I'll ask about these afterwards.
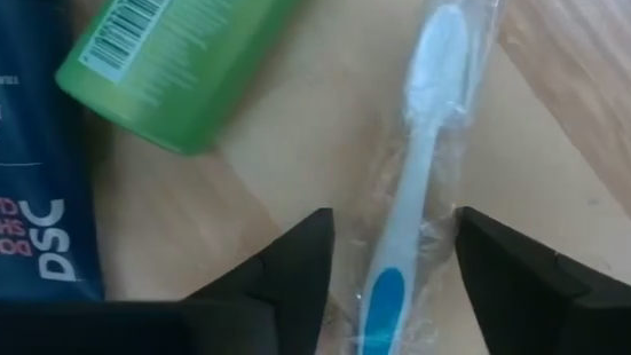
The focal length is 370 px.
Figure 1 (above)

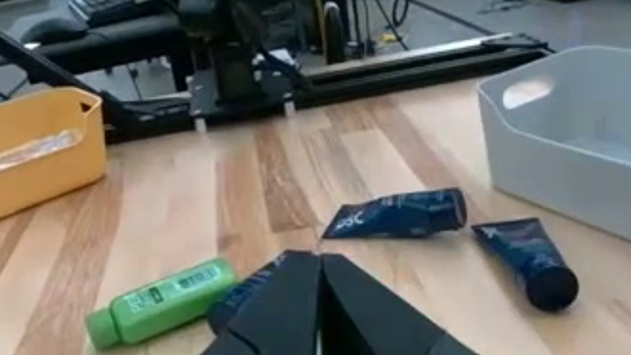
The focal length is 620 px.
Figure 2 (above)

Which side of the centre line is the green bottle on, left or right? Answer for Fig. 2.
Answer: left
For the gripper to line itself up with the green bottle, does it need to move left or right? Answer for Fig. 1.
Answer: left
